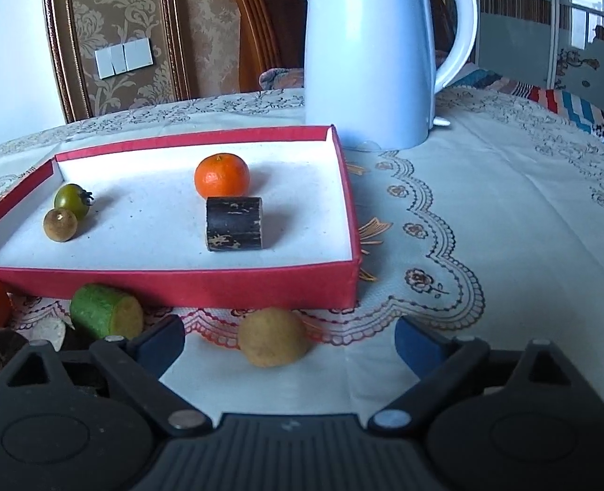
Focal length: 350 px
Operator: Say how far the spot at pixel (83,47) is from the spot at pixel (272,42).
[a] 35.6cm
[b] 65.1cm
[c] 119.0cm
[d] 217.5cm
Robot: [b] 65.1cm
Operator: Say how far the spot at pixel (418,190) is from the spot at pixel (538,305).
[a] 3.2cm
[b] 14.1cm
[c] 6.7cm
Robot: [b] 14.1cm
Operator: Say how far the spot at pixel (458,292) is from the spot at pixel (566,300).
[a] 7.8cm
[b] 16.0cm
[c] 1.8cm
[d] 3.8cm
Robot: [a] 7.8cm
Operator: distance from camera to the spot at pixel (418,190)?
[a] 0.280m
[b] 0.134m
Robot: [a] 0.280m
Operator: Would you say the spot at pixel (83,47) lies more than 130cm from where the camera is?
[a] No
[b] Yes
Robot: [a] No
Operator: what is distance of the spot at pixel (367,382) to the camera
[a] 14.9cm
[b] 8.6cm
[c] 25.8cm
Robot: [a] 14.9cm
